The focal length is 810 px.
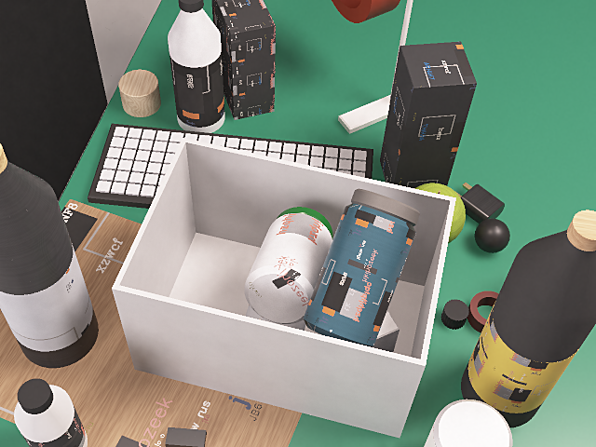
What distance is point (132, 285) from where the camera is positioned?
80.7 cm

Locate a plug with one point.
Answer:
(480,203)

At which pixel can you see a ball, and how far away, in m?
(492, 236), 0.980 m

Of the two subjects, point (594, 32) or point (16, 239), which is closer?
point (16, 239)

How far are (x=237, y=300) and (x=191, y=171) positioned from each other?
16.2cm

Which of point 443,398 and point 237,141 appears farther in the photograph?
point 237,141

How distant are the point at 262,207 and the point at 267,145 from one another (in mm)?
175

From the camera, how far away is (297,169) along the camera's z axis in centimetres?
86.4

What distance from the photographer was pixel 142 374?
2.943 ft

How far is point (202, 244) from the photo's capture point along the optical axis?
100.0 centimetres

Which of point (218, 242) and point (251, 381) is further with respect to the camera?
point (218, 242)

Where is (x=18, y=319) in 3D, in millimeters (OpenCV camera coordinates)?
(-282, 97, 815)

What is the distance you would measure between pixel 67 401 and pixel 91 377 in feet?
0.382

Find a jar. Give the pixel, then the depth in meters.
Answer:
[289,265], 0.787 meters

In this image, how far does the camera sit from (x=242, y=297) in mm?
957

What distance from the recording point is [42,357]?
34.54 inches

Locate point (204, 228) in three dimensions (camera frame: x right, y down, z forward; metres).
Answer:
(-0.115, 0.006, 0.999)

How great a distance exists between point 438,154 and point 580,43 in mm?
421

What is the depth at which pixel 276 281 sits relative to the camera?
79.0cm

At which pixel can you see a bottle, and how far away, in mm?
(536, 322), 705 mm

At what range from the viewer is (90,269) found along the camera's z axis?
3.204 ft
